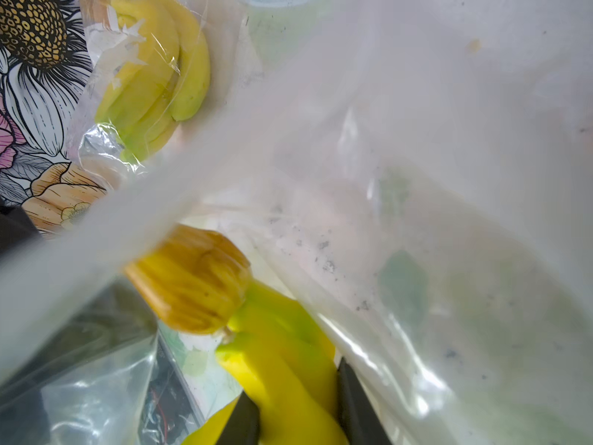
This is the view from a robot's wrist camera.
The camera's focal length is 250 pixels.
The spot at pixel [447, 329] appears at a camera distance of 5.5 inches.
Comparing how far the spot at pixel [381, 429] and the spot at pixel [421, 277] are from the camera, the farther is the spot at pixel [421, 277].
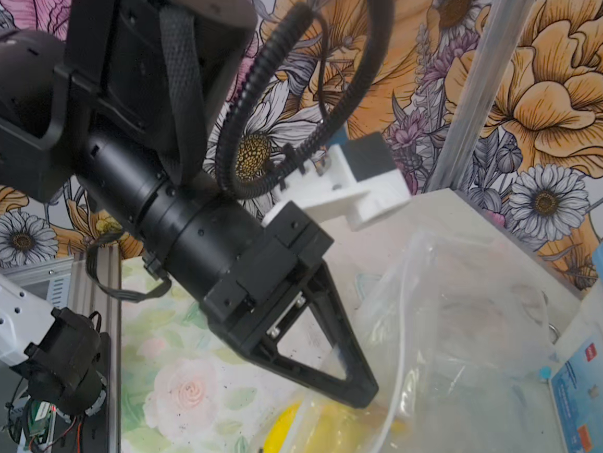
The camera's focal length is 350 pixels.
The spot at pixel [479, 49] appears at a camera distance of 29.0 inches.
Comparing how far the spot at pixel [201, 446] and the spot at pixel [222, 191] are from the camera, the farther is the spot at pixel [201, 446].
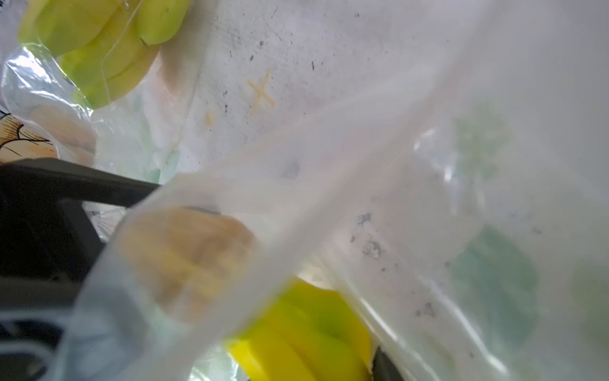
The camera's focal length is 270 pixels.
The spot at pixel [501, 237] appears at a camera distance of 4.0 inches.
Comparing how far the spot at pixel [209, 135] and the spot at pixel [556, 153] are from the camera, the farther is the spot at pixel [209, 135].
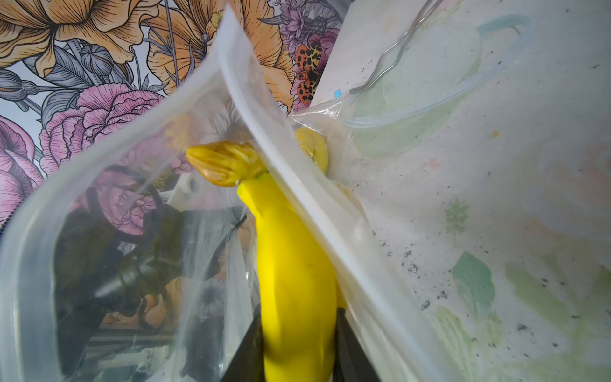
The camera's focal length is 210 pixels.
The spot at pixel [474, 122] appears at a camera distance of 9.0 inches.
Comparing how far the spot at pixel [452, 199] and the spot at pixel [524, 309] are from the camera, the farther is the spot at pixel [452, 199].
